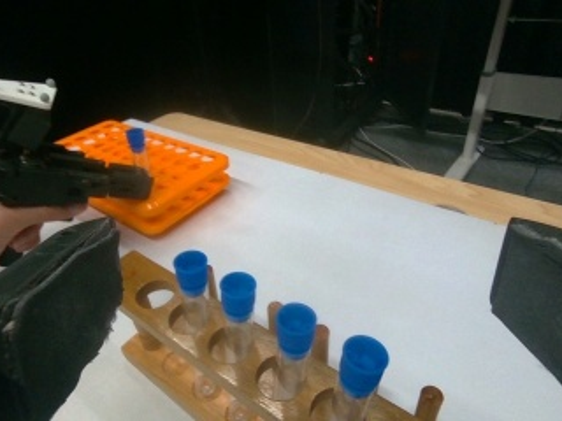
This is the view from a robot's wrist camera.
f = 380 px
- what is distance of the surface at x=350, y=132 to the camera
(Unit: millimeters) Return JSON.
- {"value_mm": 1922}
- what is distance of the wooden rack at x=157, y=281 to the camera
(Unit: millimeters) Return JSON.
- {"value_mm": 228}
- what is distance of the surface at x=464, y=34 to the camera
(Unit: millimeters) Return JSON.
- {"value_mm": 1845}
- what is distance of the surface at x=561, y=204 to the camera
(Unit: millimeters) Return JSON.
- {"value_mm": 1398}
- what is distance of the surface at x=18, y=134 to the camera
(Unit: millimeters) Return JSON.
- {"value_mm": 282}
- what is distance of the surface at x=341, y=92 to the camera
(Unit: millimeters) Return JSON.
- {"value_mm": 1804}
